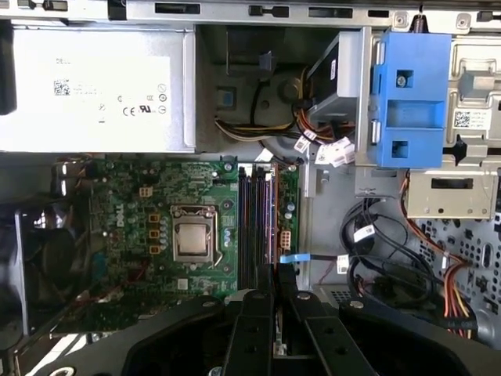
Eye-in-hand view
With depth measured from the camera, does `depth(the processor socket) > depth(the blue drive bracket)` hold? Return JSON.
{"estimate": "yes"}
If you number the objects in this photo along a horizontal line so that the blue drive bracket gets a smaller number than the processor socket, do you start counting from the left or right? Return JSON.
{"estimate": "right"}
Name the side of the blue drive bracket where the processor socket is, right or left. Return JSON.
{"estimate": "left"}
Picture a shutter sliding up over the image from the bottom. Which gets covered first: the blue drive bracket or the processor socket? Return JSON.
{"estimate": "the processor socket"}
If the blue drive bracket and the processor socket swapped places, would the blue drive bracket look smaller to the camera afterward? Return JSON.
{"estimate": "yes"}
